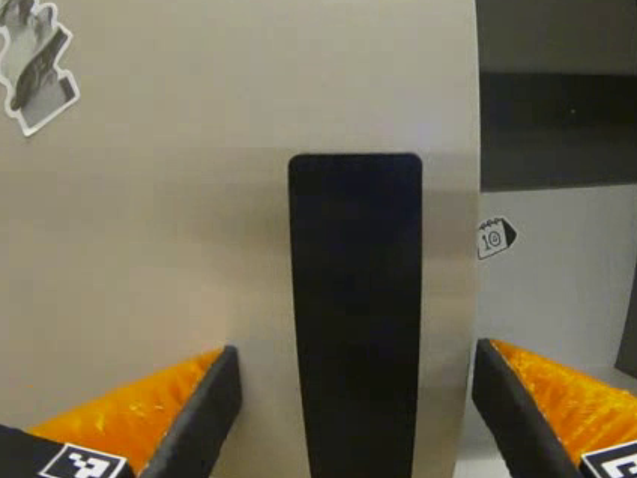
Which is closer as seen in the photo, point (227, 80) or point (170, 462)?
point (170, 462)

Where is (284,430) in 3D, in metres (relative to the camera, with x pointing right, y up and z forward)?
(-0.013, -0.079, 0.162)

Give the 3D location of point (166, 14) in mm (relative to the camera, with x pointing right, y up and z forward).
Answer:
(-48, 73, 124)

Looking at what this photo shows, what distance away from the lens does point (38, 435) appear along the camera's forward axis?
91mm

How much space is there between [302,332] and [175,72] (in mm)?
90

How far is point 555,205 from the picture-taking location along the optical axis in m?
0.42

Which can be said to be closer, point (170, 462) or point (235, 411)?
point (170, 462)

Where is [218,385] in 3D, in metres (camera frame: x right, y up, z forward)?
(-0.030, -0.051, 0.137)

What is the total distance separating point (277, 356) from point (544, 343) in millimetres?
407

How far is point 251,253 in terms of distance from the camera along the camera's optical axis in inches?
5.61

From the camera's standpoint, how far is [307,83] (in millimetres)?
126

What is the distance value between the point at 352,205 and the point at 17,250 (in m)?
0.13

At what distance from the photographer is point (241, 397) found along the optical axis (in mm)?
157

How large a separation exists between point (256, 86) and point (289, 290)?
0.07 metres

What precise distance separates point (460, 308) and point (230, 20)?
119 millimetres

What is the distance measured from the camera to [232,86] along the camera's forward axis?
0.422ft

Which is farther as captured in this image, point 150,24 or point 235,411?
point 235,411

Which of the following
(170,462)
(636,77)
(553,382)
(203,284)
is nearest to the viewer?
(170,462)

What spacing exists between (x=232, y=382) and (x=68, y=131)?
0.10 metres

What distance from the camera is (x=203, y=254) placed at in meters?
0.14

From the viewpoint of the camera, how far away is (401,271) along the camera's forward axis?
0.337 feet

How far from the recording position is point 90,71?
131 millimetres

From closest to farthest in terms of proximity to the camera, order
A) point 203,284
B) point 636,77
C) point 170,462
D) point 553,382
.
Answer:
point 170,462 < point 553,382 < point 203,284 < point 636,77
